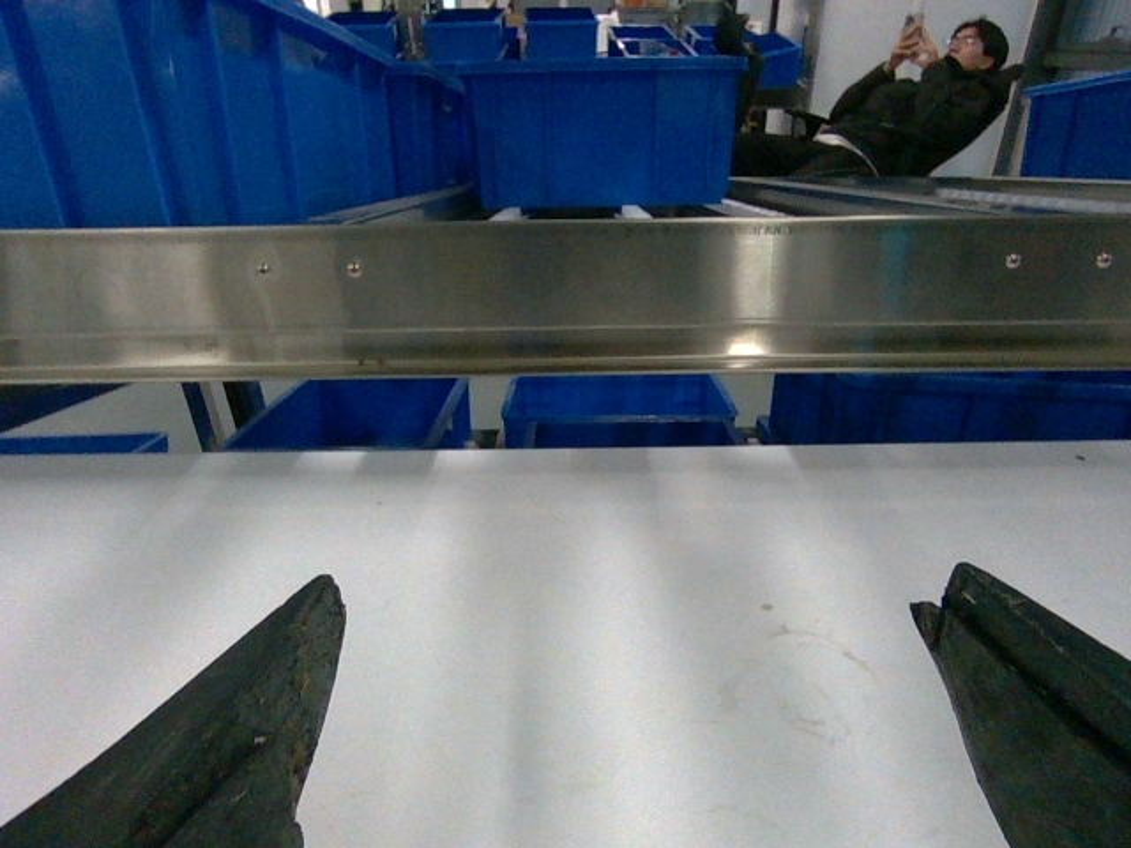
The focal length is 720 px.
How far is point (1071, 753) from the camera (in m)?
0.078
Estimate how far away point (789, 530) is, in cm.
46.5
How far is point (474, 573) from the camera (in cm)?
43.0
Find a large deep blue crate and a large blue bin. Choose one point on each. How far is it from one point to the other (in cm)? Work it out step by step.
Large deep blue crate: pixel (1078, 136), depth ≈ 113.3 cm
Large blue bin: pixel (571, 131), depth ≈ 87.6 cm
Offset in the image plane ≈ 80.6 cm
Depth offset = 113.3 − 87.6 = 25.7 cm
Straight-line distance = √(offset in the image plane² + depth offset²) = √(80.6² + 25.7²) = 84.6 cm
